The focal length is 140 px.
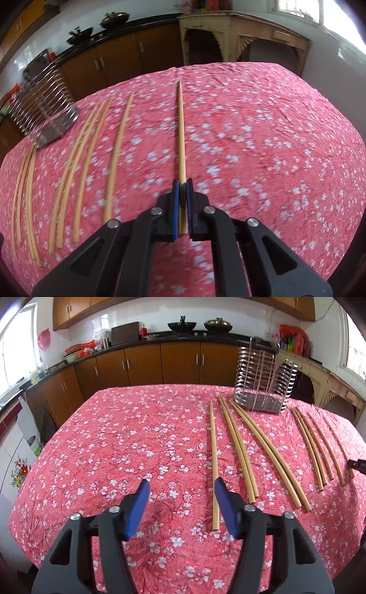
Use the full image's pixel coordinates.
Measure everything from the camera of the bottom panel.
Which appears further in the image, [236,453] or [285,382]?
[285,382]

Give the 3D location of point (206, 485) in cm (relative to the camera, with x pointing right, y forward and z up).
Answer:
(2.8, 16.0, -4.7)

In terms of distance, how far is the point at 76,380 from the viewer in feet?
4.164

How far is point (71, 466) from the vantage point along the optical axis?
6.98 inches

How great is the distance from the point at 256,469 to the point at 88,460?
9.88 inches

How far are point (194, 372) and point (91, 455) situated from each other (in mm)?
1328

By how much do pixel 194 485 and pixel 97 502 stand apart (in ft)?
0.395

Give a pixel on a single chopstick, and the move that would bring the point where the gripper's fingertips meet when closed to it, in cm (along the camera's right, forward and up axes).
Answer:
[214, 461], offset (4.2, 4.8, 1.4)

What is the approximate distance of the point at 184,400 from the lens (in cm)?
31.1

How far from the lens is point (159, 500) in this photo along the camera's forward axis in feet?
0.484

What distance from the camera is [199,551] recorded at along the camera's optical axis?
0.106 m

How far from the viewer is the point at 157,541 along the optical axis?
0.373 ft

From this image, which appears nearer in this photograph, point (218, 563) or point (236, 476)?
point (218, 563)

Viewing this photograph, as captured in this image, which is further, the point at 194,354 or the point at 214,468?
the point at 194,354

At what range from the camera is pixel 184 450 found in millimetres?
202

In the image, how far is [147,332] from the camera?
1332 millimetres

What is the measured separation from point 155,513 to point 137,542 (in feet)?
0.125

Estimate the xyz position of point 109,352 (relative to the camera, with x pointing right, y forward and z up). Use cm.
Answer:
(-76.7, 109.2, 97.7)
